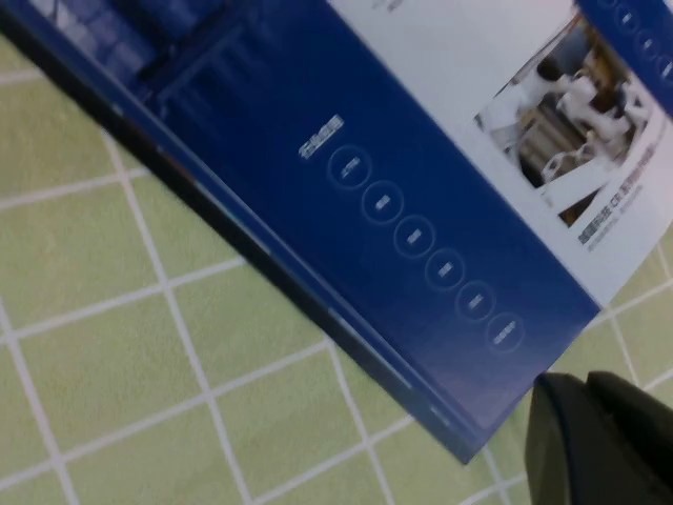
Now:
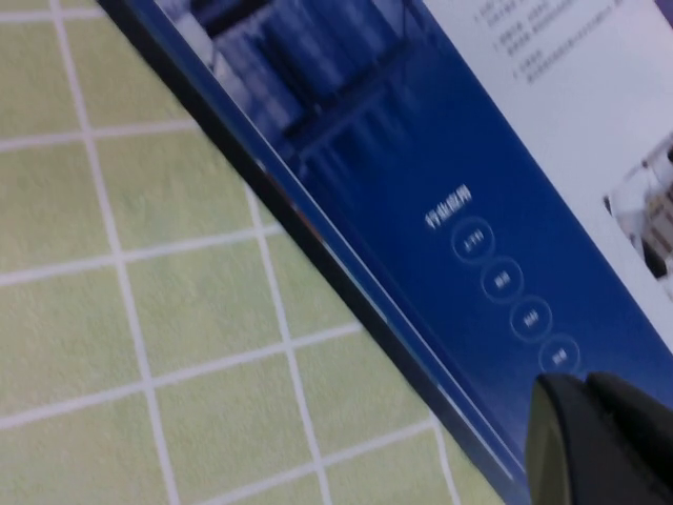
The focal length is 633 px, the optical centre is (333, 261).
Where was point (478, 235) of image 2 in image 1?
[356, 161]
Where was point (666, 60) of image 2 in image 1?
out of view
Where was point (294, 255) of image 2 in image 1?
[165, 197]
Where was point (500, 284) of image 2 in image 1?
[381, 210]
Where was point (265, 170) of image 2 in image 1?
[122, 114]
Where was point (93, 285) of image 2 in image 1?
out of view
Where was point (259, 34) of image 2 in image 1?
out of view
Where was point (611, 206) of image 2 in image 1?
[483, 124]
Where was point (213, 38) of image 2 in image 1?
out of view
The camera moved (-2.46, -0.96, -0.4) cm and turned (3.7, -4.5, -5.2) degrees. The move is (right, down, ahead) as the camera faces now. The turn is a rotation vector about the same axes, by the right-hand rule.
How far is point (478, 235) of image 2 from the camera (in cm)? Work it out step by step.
In image 1: (356, 161)
Lens distortion: small
Corrected for the turn = (356, 161) rotated by (-3.7, 4.5, 5.2) degrees = (413, 207)
Disparity in x = 413 - 478 = -65 px
Pixels from centre = 413 - 333 = 80 px
Depth = (focal length * move right - pixels from centre * move ahead) / disparity = (633 * (-2.46) - 80 * (-0.4)) / (-65) = (-1557.18 - (-32)) / (-65) = -1525.18 / (-65) = 23.5 cm
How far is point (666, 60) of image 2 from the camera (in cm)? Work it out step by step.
In image 1: out of view, so can't triangulate
Estimated depth: about 25.8 cm
